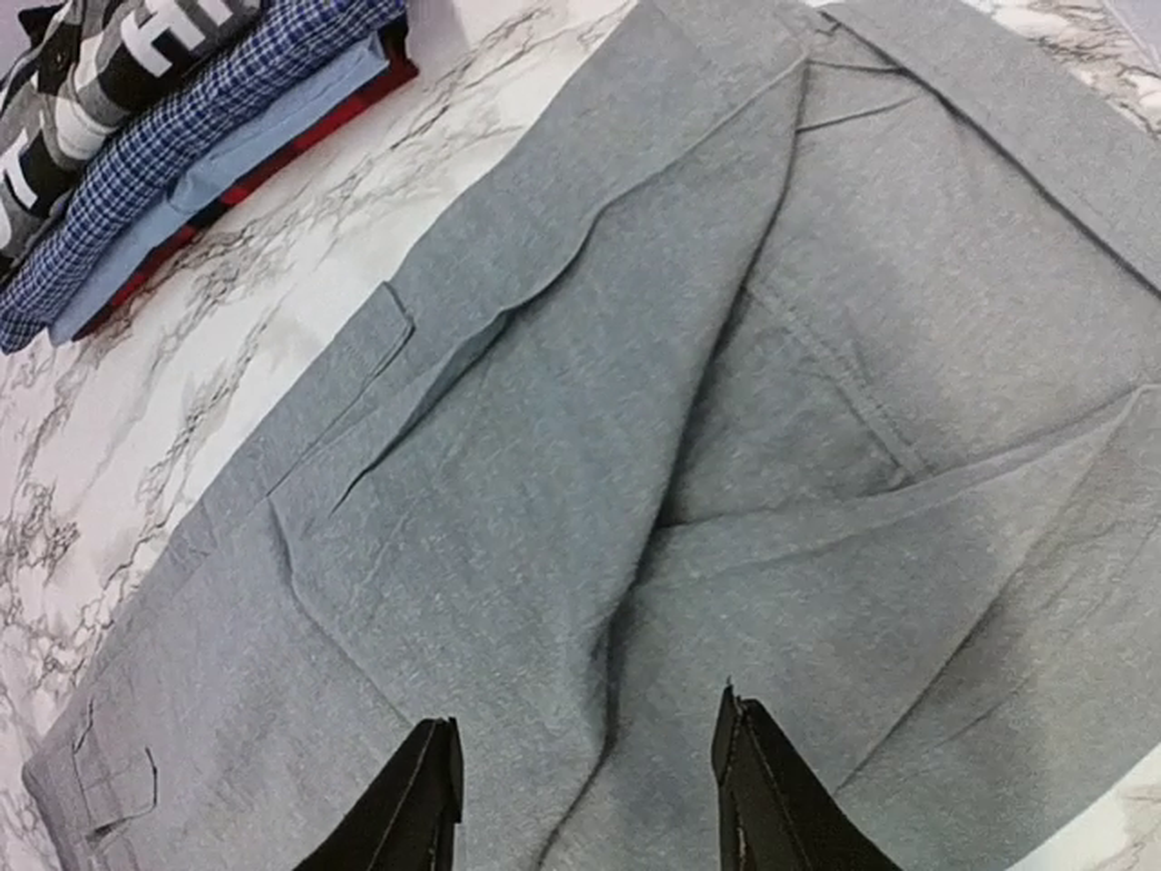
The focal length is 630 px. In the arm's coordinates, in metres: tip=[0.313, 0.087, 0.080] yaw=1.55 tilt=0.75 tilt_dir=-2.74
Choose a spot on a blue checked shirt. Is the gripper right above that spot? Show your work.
Blue checked shirt: pixel (296, 35)
Where the gripper would land: (662, 675)
Offset right in the image ≈ -0.111 m
Offset up in the image ≈ 0.217 m
Image right, in the arm's axes = (cos(yaw), sin(yaw)) = (cos(1.55), sin(1.55)) = (0.021, 1.000)
Image up, in the arm's axes = (-sin(yaw), cos(yaw)) = (-1.000, 0.021)
Move = offset right × image right + offset up × image up = -0.111 × (0.021, 1.000) + 0.217 × (-1.000, 0.021) = (-0.219, -0.106) m
Target = tip + move = (0.313, 0.087) + (-0.219, -0.106) = (0.094, -0.019) m
Length of the move = √((-0.219)² + (-0.106)²) = 0.243 m
Lined up (within 0.02 m)? 0.243 ≥ 0.02, so no
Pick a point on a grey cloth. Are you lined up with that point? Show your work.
Grey cloth: pixel (755, 389)
Where the gripper would land: (662, 675)
Offset right in the image ≈ 0.027 m
Offset up in the image ≈ 0.077 m
Image right, in the arm's axes = (cos(yaw), sin(yaw)) = (cos(1.55), sin(1.55)) = (0.021, 1.000)
Image up, in the arm's axes = (-sin(yaw), cos(yaw)) = (-1.000, 0.021)
Move = offset right × image right + offset up × image up = 0.027 × (0.021, 1.000) + 0.077 × (-1.000, 0.021) = (-0.076, 0.029) m
Target = tip + move = (0.313, 0.087) + (-0.076, 0.029) = (0.237, 0.116) m
Length of the move = √((-0.076)² + 0.029²) = 0.081 m
Lined up (within 0.02 m)? 0.081 ≥ 0.02, so no
